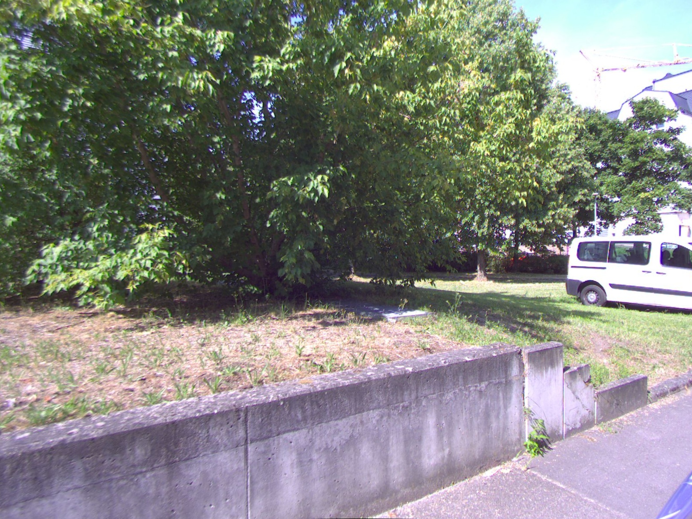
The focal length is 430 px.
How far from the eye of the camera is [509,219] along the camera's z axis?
58.2 feet

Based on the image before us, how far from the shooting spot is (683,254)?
1080 cm

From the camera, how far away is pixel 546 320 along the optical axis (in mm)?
7062

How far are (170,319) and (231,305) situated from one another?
1.47 m

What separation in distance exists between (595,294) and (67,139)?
11985 mm

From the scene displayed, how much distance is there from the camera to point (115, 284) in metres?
4.76

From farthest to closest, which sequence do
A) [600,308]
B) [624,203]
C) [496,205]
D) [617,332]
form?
[624,203] > [496,205] > [600,308] > [617,332]

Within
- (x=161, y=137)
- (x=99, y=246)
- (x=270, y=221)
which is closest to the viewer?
(x=99, y=246)

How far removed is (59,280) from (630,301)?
11.9 meters

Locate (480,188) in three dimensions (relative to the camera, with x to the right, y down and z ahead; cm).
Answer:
(197, -99, 616)

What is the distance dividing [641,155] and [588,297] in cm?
1703

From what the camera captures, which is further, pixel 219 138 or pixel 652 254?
pixel 652 254

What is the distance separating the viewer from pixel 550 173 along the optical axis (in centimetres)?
1801

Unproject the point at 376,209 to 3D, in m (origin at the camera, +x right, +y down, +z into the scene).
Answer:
(0.40, -0.62, 5.46)

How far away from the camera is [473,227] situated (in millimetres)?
18239

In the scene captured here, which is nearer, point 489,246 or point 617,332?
point 617,332

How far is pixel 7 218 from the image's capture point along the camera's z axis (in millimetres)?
5404

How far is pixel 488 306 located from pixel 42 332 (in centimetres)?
634

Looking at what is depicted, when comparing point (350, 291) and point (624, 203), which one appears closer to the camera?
point (350, 291)

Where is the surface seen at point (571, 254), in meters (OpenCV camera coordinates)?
(6.41, -0.14, 11.89)

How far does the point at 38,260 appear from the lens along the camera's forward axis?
5.58m

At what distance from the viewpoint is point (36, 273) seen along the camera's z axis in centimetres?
462

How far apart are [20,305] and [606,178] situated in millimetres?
28747
